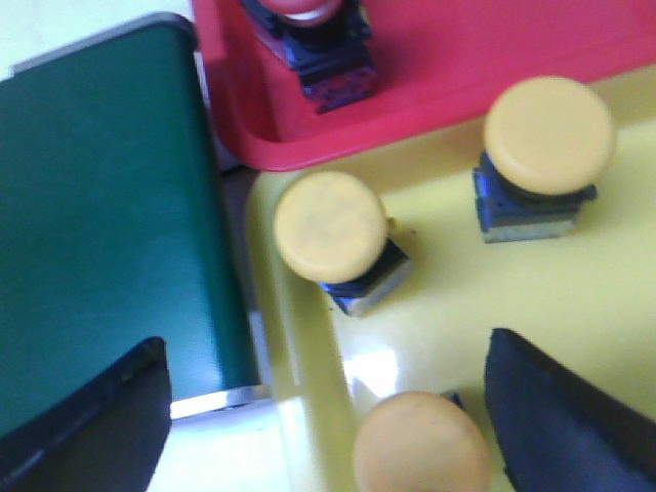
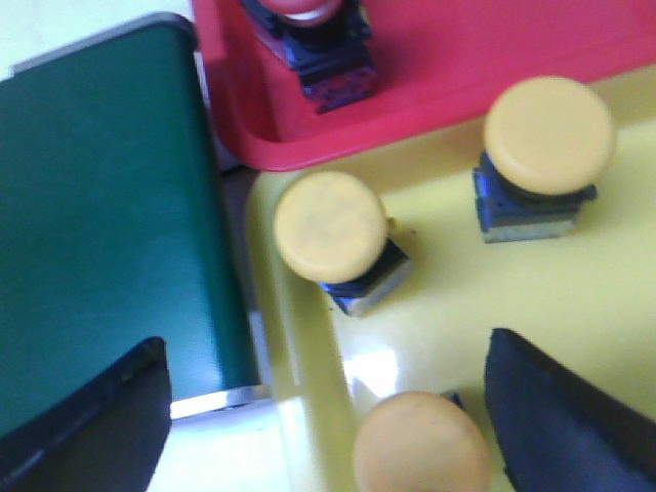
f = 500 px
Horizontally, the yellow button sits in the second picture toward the right.
